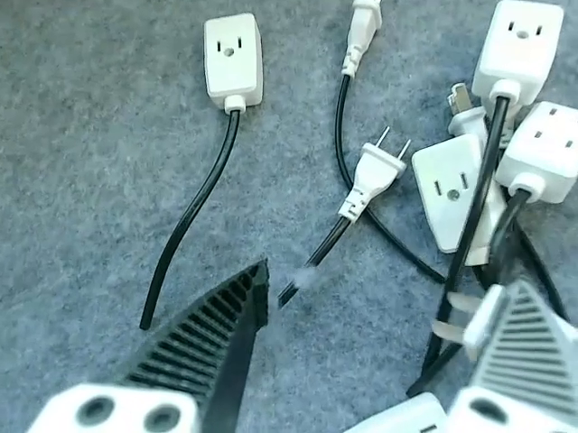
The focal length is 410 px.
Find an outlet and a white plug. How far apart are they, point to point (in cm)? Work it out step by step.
Outlet: at (518, 51), depth ≈ 17.7 cm
White plug: at (233, 56), depth ≈ 22.7 cm
Difference in the image plane ≈ 13.1 cm
Depth difference = 22.7 - 17.7 = 5.0 cm
Distance = √(difference in the image plane² + depth difference²) = √(13.1² + 5.0²) = 14.0 cm
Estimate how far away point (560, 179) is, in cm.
16.1
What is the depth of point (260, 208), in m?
0.224
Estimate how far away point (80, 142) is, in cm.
26.1
